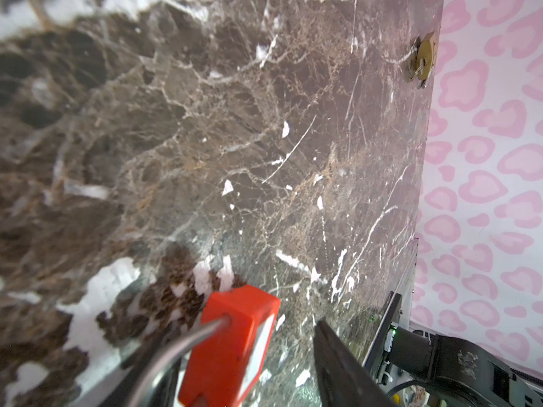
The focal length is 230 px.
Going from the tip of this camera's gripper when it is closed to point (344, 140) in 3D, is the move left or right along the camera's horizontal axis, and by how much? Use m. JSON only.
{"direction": "right", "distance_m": 0.073}

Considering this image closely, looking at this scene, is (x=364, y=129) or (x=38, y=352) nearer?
(x=38, y=352)

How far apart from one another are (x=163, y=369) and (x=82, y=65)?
0.09 metres

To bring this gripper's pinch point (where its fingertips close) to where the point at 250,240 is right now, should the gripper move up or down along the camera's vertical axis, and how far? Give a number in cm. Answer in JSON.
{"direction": "up", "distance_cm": 3.2}

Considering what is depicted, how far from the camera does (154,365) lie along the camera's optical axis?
66 millimetres

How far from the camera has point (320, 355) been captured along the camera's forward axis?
3.40 inches

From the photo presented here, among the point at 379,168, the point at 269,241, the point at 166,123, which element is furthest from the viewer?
the point at 379,168

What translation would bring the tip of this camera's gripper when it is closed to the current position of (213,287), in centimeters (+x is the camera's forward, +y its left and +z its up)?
(1.3, 1.6, 1.3)

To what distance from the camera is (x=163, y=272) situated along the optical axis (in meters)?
0.09

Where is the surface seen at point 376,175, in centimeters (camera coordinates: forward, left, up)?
(28.7, -12.3, 3.1)

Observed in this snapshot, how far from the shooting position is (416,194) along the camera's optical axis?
0.54m

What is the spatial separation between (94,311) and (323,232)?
161mm

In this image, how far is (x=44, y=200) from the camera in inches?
2.16

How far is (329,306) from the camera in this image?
228 mm

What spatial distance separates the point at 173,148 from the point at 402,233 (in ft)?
1.62

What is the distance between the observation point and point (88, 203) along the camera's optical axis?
63mm

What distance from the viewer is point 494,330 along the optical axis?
653 millimetres

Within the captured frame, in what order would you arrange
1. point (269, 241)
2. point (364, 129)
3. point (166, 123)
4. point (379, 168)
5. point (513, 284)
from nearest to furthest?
point (166, 123)
point (269, 241)
point (364, 129)
point (379, 168)
point (513, 284)

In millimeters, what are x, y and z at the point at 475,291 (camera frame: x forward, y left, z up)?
(648, -516, -209)

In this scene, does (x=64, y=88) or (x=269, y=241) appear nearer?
(x=64, y=88)

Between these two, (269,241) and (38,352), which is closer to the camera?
(38,352)

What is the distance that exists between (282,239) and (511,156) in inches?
24.68

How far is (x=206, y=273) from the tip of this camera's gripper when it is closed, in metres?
0.03

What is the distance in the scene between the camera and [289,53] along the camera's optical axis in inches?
5.03

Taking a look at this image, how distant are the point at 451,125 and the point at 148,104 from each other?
2.216ft

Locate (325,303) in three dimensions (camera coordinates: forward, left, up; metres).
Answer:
(0.220, -0.049, -0.087)

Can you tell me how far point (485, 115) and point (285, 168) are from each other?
604mm
